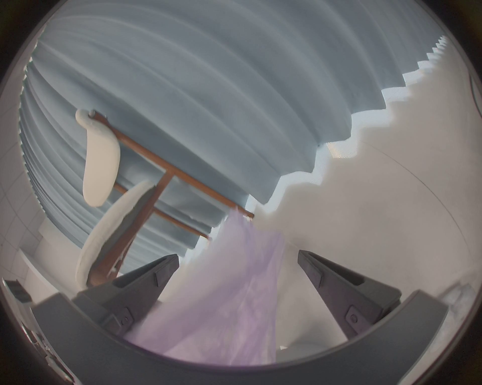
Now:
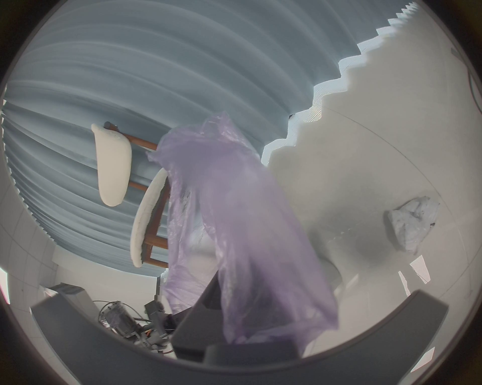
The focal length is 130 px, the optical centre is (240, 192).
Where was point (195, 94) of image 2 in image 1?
[205, 94]
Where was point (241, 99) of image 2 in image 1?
[263, 110]
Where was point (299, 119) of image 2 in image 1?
[330, 152]
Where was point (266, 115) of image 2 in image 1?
[291, 139]
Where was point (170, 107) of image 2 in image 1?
[172, 106]
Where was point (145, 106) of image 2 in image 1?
[142, 99]
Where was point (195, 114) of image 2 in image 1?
[201, 121]
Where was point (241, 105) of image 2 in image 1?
[261, 118]
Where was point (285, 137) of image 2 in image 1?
[309, 171]
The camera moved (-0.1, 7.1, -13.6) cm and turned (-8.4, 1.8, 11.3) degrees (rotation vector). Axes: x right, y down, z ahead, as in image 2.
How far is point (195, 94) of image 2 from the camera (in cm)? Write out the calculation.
Same point in image 1: (205, 94)
Lens distortion: too large to triangulate
Estimated depth ≈ 41.2 cm
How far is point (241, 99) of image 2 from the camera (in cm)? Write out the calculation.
Same point in image 1: (263, 110)
Lens distortion: too large to triangulate
Estimated depth ≈ 40.4 cm
